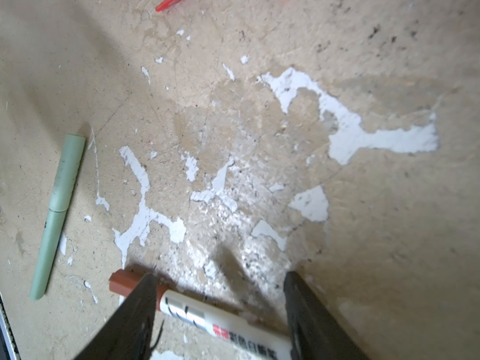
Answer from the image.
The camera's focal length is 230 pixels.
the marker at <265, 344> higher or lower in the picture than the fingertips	Lower.
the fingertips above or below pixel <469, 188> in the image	Below.
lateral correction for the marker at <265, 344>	Right.
